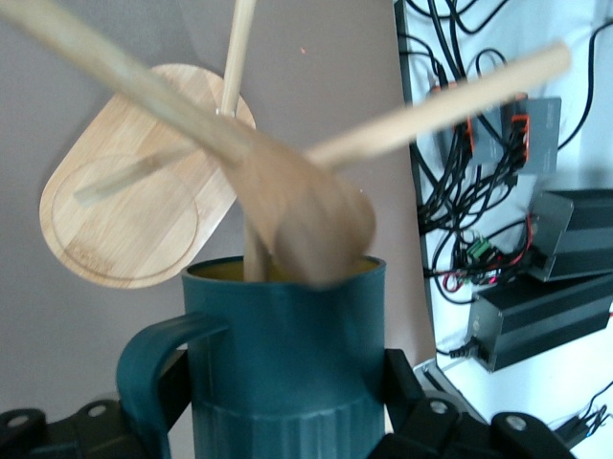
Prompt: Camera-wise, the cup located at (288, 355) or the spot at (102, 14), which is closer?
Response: cup located at (288, 355)

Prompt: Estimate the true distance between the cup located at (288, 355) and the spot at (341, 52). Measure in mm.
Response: 321

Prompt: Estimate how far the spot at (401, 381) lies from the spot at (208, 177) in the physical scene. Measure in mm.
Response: 271

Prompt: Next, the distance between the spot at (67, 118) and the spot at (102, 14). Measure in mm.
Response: 84

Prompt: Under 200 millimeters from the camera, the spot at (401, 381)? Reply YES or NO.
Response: YES.

